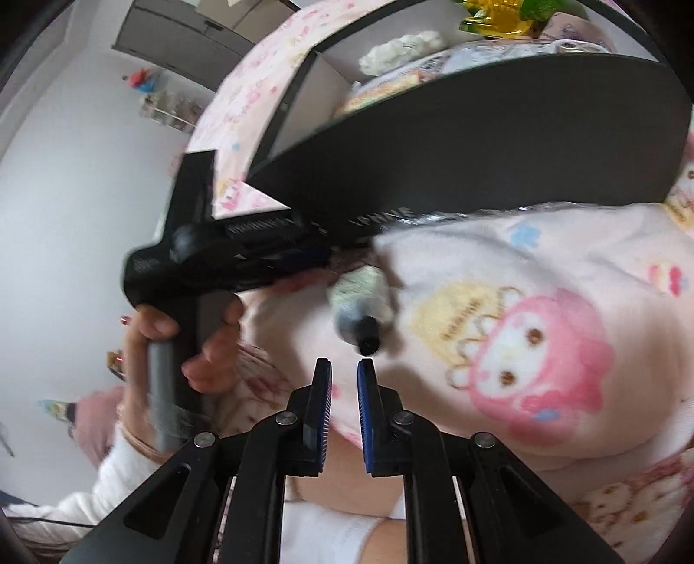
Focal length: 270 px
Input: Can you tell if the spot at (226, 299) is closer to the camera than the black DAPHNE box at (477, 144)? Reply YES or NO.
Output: NO
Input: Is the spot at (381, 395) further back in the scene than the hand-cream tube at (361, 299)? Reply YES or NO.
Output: NO
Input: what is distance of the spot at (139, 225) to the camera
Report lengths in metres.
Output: 1.698 metres
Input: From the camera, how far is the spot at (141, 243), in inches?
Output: 68.0 inches
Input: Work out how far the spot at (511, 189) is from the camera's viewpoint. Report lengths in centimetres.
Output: 13.1 centimetres
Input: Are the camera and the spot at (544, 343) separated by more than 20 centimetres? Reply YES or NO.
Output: NO
